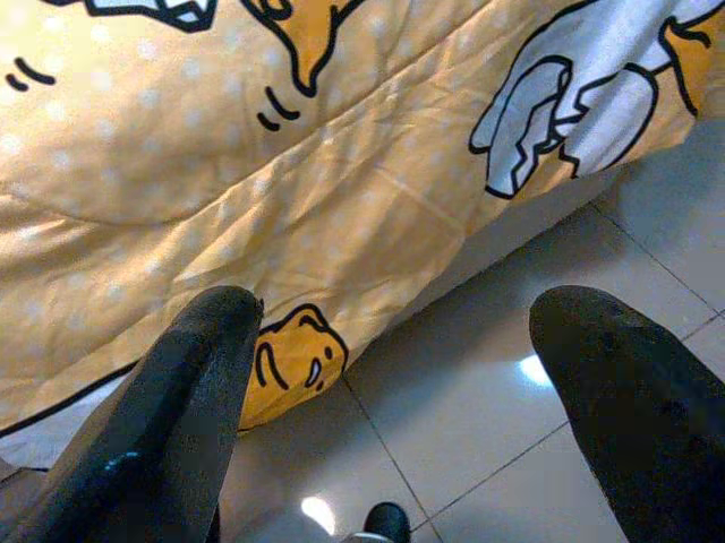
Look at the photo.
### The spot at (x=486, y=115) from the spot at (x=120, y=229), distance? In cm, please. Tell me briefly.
27.3 cm

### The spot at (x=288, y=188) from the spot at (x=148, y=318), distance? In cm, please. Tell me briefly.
Approximately 13.0 cm.

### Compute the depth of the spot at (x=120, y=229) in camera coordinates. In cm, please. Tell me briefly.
Depth: 27.8 cm.

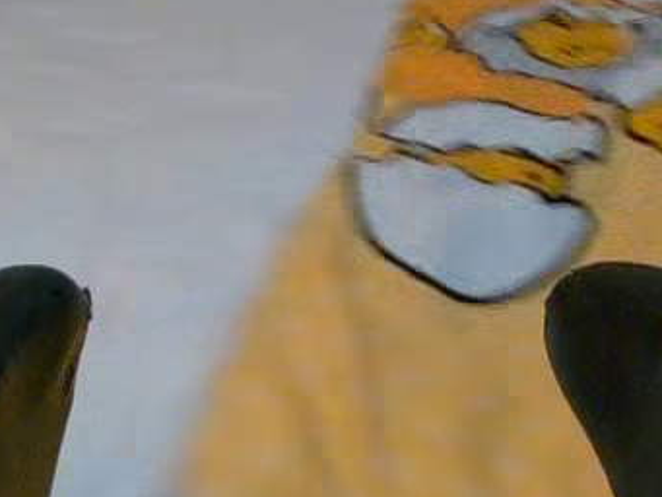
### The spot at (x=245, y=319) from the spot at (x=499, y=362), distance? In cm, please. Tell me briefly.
11.0 cm

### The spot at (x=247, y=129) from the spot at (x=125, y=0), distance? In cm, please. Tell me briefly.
Approximately 37.0 cm.

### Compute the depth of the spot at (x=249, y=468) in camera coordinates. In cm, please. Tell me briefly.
Depth: 28.6 cm.

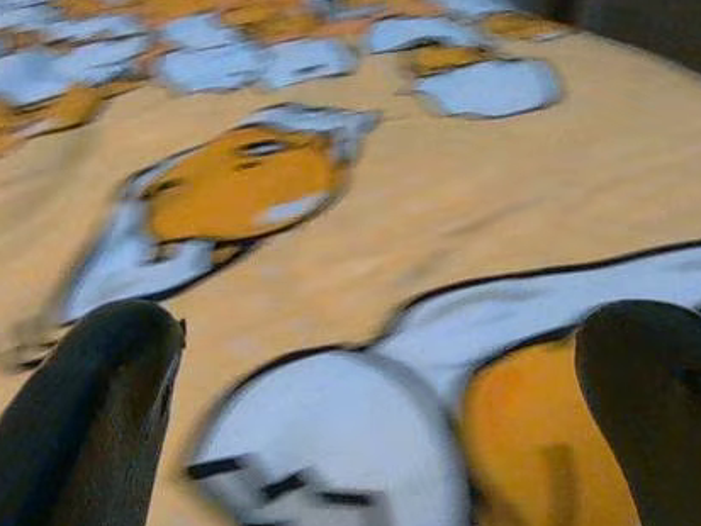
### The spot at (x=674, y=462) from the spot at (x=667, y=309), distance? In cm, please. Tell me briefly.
2.1 cm

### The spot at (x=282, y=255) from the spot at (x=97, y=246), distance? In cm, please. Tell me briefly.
Approximately 9.8 cm.

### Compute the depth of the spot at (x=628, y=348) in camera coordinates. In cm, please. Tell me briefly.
Depth: 9.3 cm.

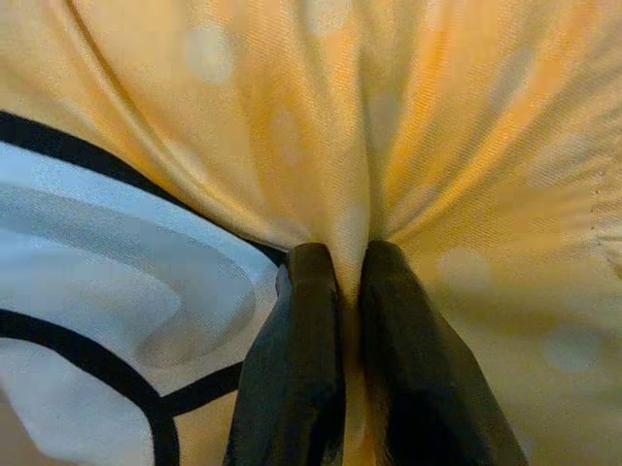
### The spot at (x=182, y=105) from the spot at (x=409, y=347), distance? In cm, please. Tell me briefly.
6.6 cm

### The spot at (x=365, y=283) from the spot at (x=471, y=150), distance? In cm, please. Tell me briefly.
Approximately 3.8 cm.

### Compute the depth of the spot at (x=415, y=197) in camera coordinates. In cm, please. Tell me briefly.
Depth: 9.0 cm.

